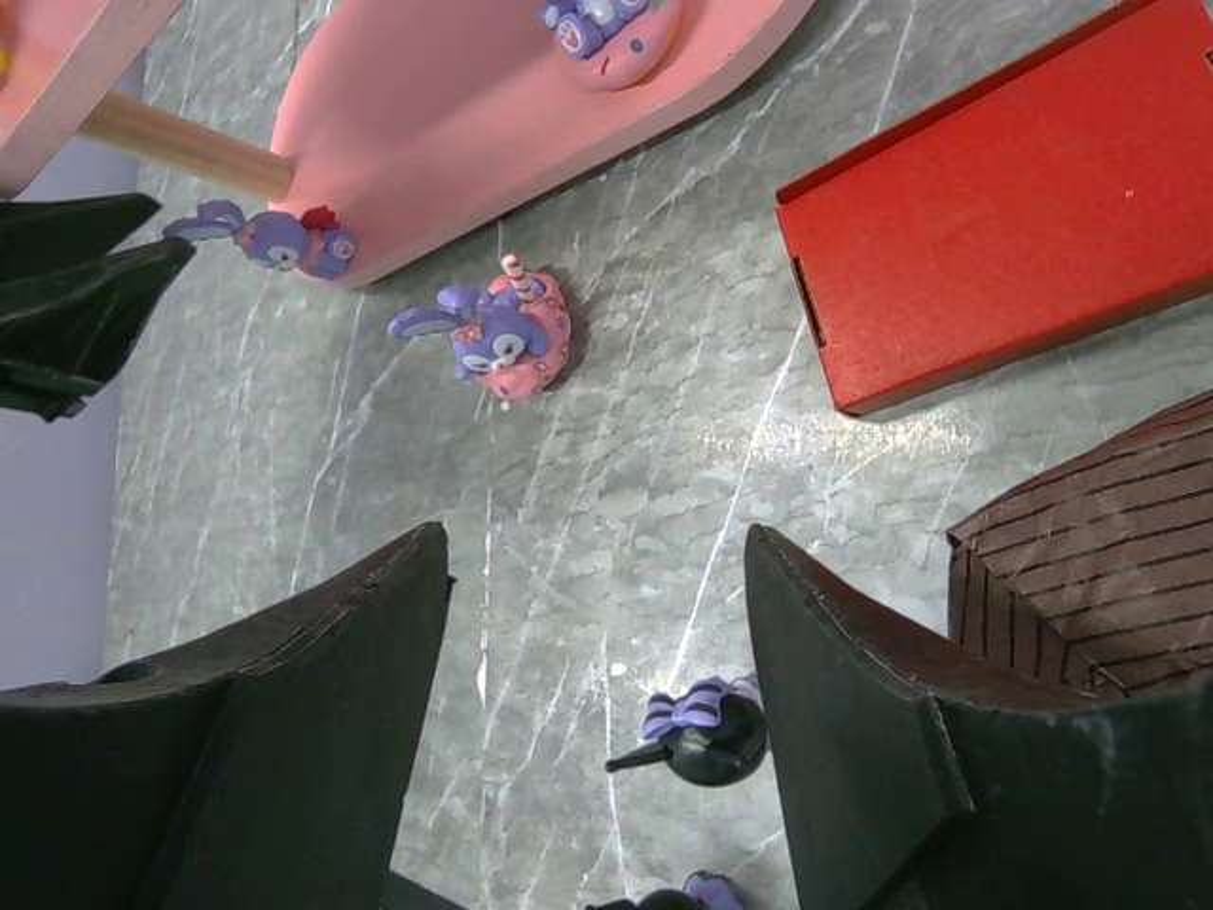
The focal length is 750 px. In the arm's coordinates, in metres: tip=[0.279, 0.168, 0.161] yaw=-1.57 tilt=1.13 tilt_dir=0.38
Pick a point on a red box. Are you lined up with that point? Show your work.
Red box: pixel (1030, 217)
Spot straight below the gripper: (870, 542)
Error right in the image: about 0.061 m
Error up in the image: about 0.096 m
Image right, in the arm's axes = (cos(yaw), sin(yaw)) = (cos(-1.57), sin(-1.57)) = (0.001, -1.000)
Image up, in the arm's axes = (-sin(yaw), cos(yaw)) = (1.000, 0.001)
Move = error right * image right + error up * image up = 0.061 * (0.001, -1.000) + 0.096 * (1.000, 0.001) = (0.096, -0.061) m
Target = tip + move = (0.279, 0.168) + (0.096, -0.061) = (0.375, 0.107) m
Length of the move = sqrt(0.096^2 + (-0.061)^2) = 0.114 m
Lined up (within 0.02 m)? 0.114 >= 0.02, so no
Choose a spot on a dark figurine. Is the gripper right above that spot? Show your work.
Dark figurine: pixel (709, 730)
Spot straight below the gripper: (870, 542)
Error right in the image: about -0.035 m
Error up in the image: about -0.060 m
Image right, in the arm's axes = (cos(yaw), sin(yaw)) = (cos(-1.57), sin(-1.57)) = (0.001, -1.000)
Image up, in the arm's axes = (-sin(yaw), cos(yaw)) = (1.000, 0.001)
Move = error right * image right + error up * image up = -0.035 * (0.001, -1.000) + (-0.060) * (1.000, 0.001) = (-0.060, 0.035) m
Target = tip + move = (0.279, 0.168) + (-0.060, 0.035) = (0.219, 0.203) m
Length of the move = sqrt((-0.060)^2 + 0.035^2) = 0.069 m
Lined up (within 0.02 m)? 0.069 >= 0.02, so no
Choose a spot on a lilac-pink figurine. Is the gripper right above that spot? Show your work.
Lilac-pink figurine: pixel (512, 330)
Spot straight below the gripper: (870, 542)
Error right in the image: about -0.137 m
Error up in the image: about 0.091 m
Image right, in the arm's axes = (cos(yaw), sin(yaw)) = (cos(-1.57), sin(-1.57)) = (0.001, -1.000)
Image up, in the arm's axes = (-sin(yaw), cos(yaw)) = (1.000, 0.001)
Move = error right * image right + error up * image up = -0.137 * (0.001, -1.000) + 0.091 * (1.000, 0.001) = (0.091, 0.137) m
Target = tip + move = (0.279, 0.168) + (0.091, 0.137) = (0.370, 0.305) m
Length of the move = sqrt(0.091^2 + 0.137^2) = 0.164 m
Lined up (within 0.02 m)? 0.164 >= 0.02, so no
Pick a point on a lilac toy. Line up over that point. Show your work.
Lilac toy: pixel (279, 241)
Spot straight below the gripper: (870, 542)
Error right in the image: about -0.276 m
Error up in the image: about 0.156 m
Image right, in the arm's axes = (cos(yaw), sin(yaw)) = (cos(-1.57), sin(-1.57)) = (0.001, -1.000)
Image up, in the arm's axes = (-sin(yaw), cos(yaw)) = (1.000, 0.001)
Move = error right * image right + error up * image up = -0.276 * (0.001, -1.000) + 0.156 * (1.000, 0.001) = (0.156, 0.276) m
Target = tip + move = (0.279, 0.168) + (0.156, 0.276) = (0.435, 0.444) m
Length of the move = sqrt(0.156^2 + 0.276^2) = 0.317 m
Lined up before the move (within 0.02 m)? 0.317 >= 0.02, so no
